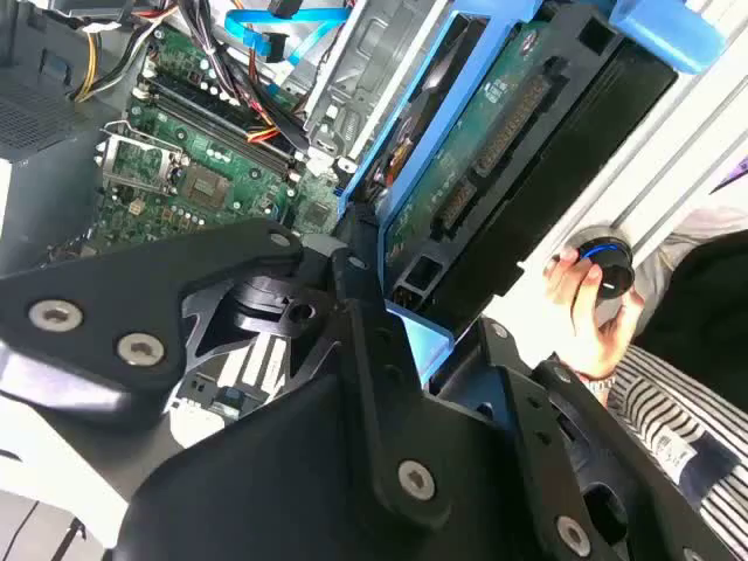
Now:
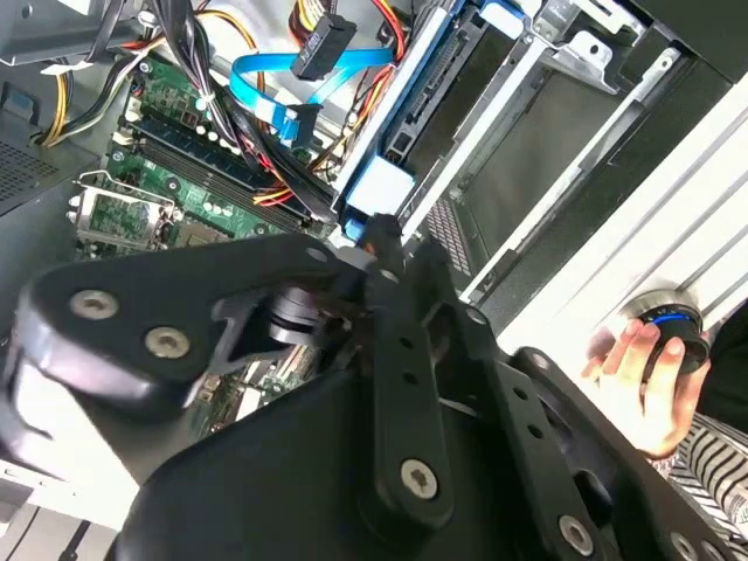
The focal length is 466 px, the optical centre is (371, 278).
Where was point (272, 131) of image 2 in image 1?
[262, 80]
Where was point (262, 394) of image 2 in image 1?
hidden
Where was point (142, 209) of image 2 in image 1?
[155, 156]
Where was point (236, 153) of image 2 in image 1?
[233, 104]
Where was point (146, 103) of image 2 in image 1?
[159, 64]
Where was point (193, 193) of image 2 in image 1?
[198, 142]
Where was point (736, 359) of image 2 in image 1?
[687, 309]
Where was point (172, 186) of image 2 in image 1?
[180, 136]
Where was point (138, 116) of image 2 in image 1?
[153, 73]
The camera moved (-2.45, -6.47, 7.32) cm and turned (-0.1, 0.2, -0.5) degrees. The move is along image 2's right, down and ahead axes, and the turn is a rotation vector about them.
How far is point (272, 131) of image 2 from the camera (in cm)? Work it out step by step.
In image 1: (262, 80)
Lens distortion: small
With the camera's turn undone = (262, 80) rotated by (0.1, -0.2, 0.5) degrees = (262, 78)
Disparity in y = 78 − 131 = -53 px
Pixels from centre = 78 − 278 = -200 px
Depth = (focal length × move down − pixels from centre × move ahead) ÷ disparity = (466 × (-6.47) − (-200) × 7.32) ÷ (-53) = (-3015.02 − (-1464)) ÷ (-53) = -1551.02 ÷ (-53) = 29.3 cm
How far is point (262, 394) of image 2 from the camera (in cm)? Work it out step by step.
In image 1: hidden, so can't triangulate
Depth by eye ≈ 46.9 cm
